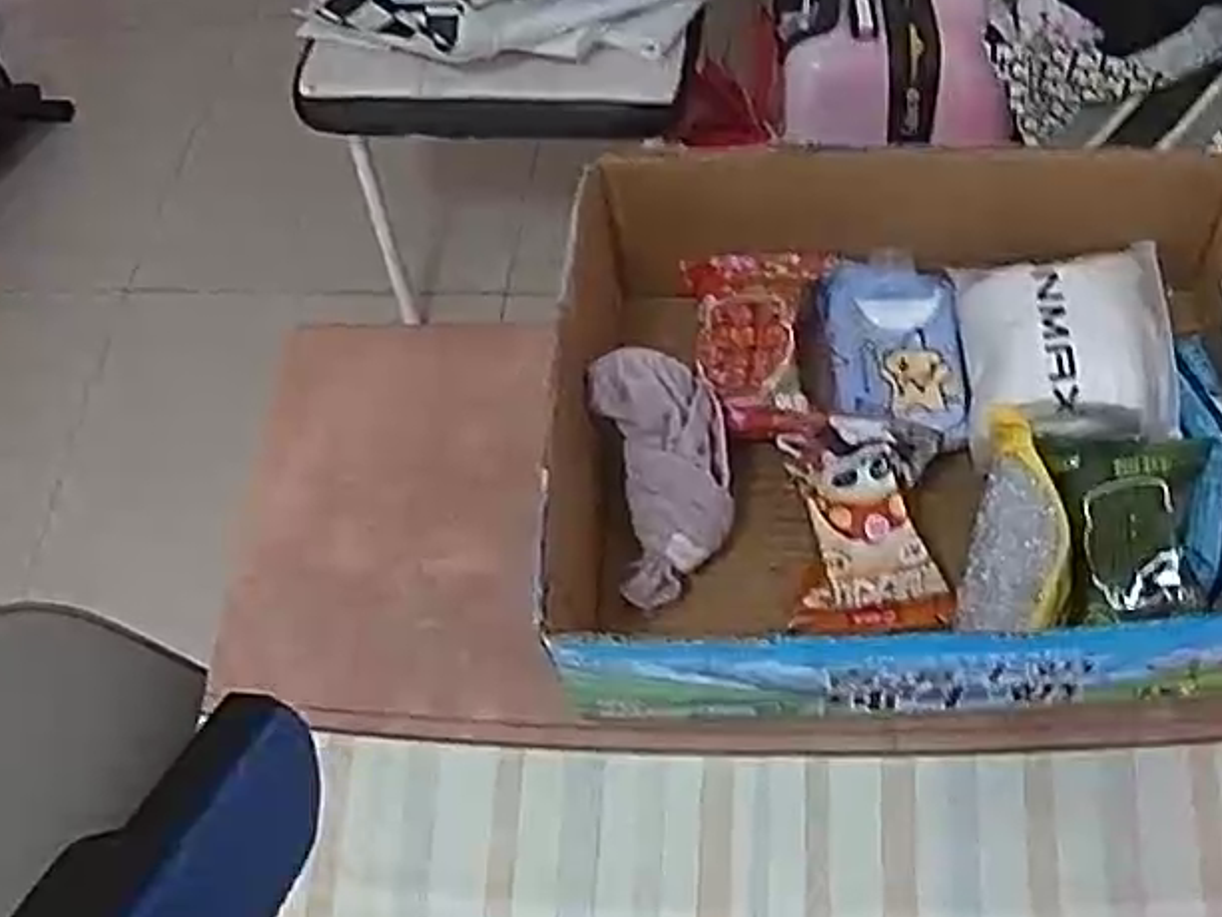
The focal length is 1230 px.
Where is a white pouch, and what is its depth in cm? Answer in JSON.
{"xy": [1069, 331], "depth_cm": 59.0}
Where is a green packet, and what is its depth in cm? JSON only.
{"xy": [1123, 521], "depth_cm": 54.6}
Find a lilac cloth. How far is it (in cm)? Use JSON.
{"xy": [664, 481], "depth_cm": 56.0}
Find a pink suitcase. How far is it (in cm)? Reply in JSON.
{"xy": [890, 22], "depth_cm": 116.7}
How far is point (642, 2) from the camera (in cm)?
121.4
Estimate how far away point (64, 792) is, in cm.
47.6
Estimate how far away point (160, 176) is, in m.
1.74
